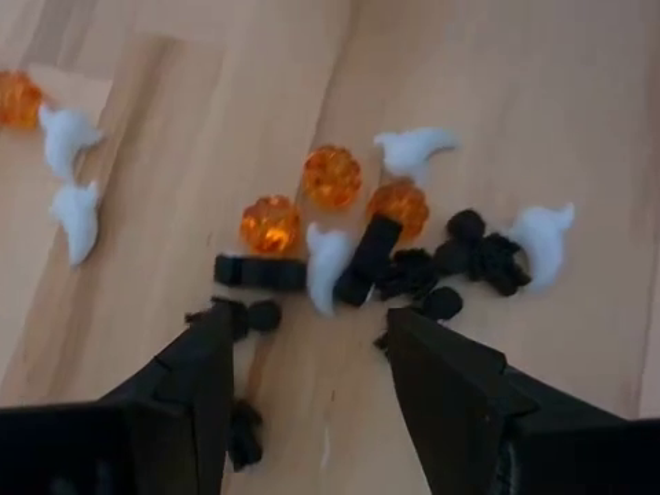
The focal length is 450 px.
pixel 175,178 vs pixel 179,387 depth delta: 0.117 m
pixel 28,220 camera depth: 0.174 m
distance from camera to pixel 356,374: 0.165 m
